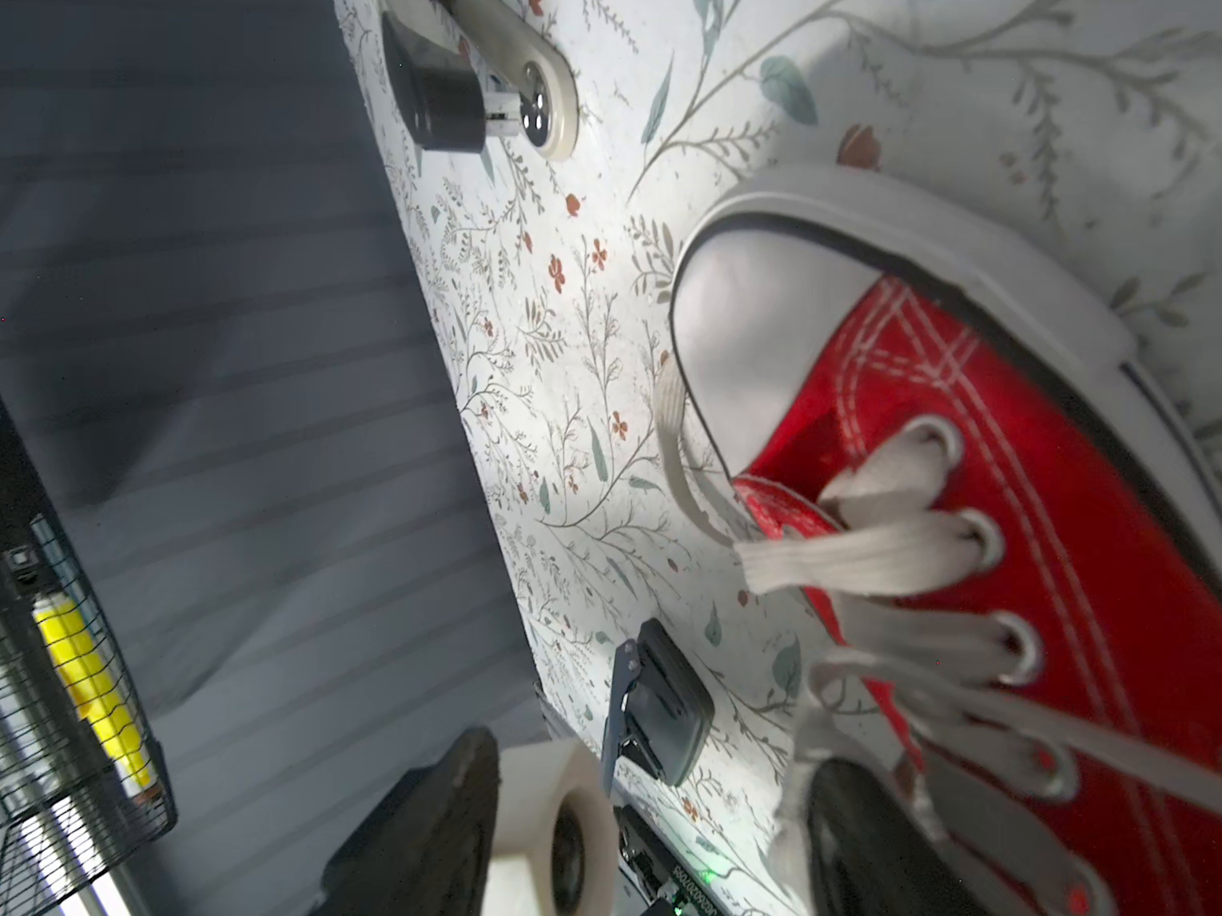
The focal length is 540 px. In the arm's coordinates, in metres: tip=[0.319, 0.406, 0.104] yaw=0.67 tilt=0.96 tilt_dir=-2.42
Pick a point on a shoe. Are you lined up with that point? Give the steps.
Shoe: at (969, 474)
Where the gripper would land, going straight down: (946, 555)
Offset right in the picture: about 0.015 m
Offset up in the picture: about 0.045 m
Picture right, in the arm's axes = (cos(yaw), sin(yaw)) = (cos(0.67), sin(0.67)) = (0.784, 0.621)
Picture up, in the arm's axes = (-sin(yaw), cos(yaw)) = (-0.621, 0.784)
Move = offset right * picture right + offset up * picture up = 0.015 * (0.784, 0.621) + 0.045 * (-0.621, 0.784) = (-0.016, 0.045) m
New position = tip + move = (0.319, 0.406) + (-0.016, 0.045) = (0.303, 0.451) m
Distance to move = sqrt((-0.016)^2 + 0.045^2) = 0.048 m
Lined up (within 0.02 m)? 0.048 >= 0.02, so no
